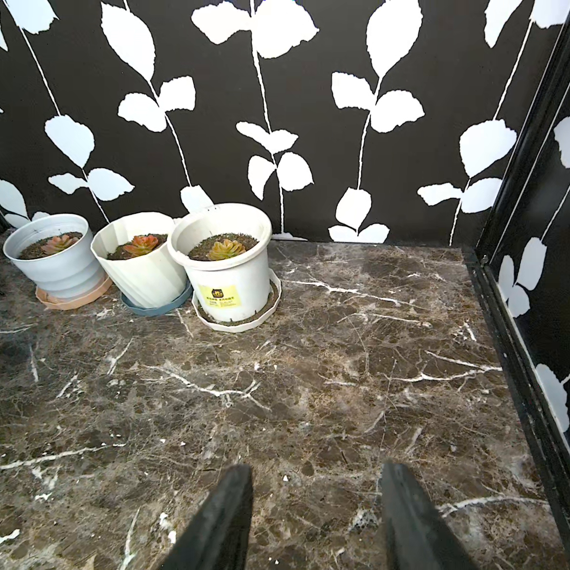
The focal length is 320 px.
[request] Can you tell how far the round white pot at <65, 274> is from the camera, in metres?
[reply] Approximately 0.561 metres
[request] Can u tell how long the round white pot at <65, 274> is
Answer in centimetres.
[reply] Approximately 15.7 centimetres
